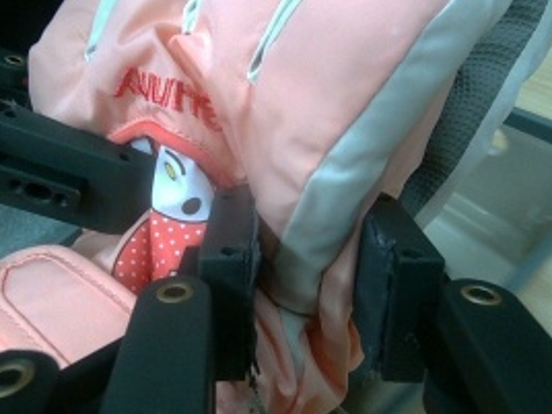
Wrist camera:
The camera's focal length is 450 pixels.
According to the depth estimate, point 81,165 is 8.9 cm from the camera.
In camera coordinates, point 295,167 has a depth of 8.2 cm.
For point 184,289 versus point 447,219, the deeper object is point 447,219.
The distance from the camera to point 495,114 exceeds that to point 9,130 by 2.2 cm.
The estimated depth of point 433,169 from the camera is 11.3 cm.
